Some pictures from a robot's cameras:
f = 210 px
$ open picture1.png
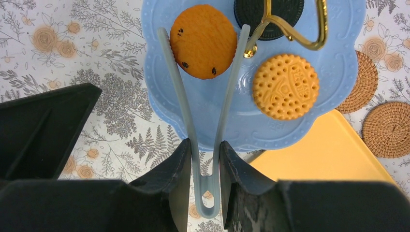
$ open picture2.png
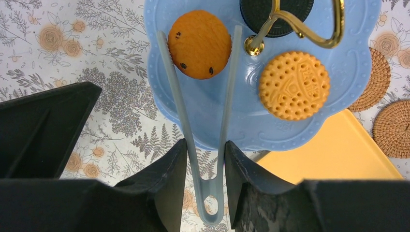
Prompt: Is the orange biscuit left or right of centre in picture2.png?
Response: right

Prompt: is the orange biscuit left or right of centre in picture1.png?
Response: right

